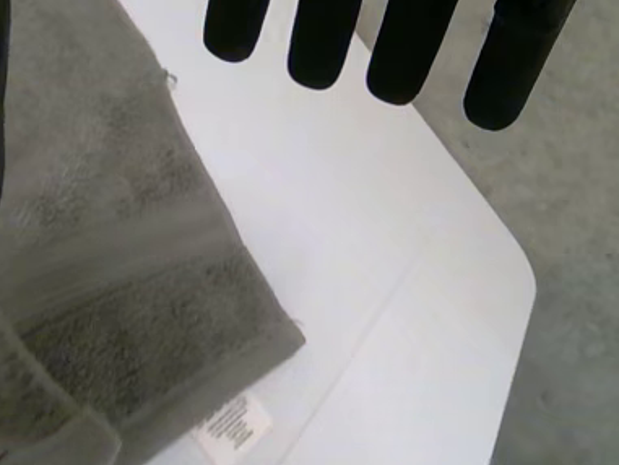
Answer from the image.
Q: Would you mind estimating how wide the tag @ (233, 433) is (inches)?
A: roughly 0.9 inches
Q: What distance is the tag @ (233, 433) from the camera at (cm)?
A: roughly 30.3 centimeters
